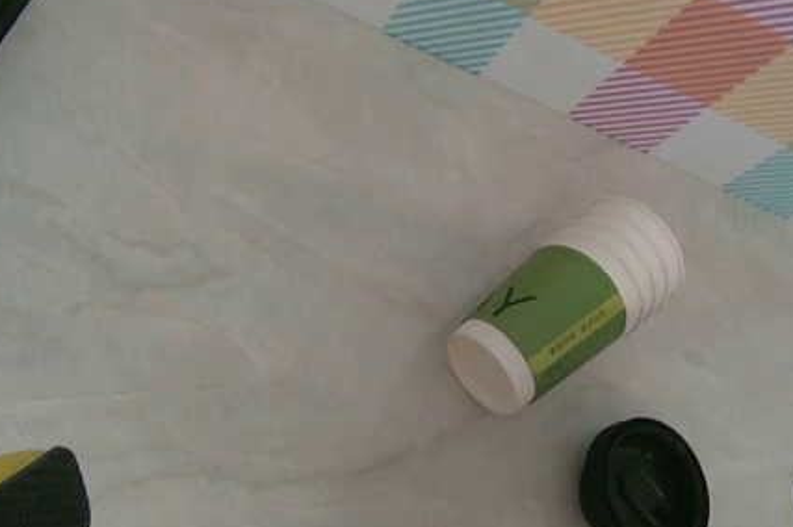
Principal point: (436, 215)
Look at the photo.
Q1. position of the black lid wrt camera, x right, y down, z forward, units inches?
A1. (5.4, 7.1, 19.0)

